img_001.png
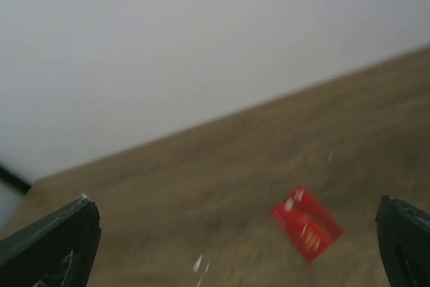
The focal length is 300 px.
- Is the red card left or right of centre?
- right
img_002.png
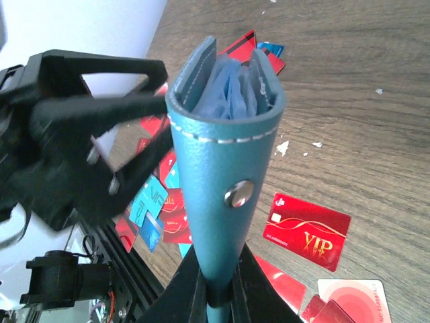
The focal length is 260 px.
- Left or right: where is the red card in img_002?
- right
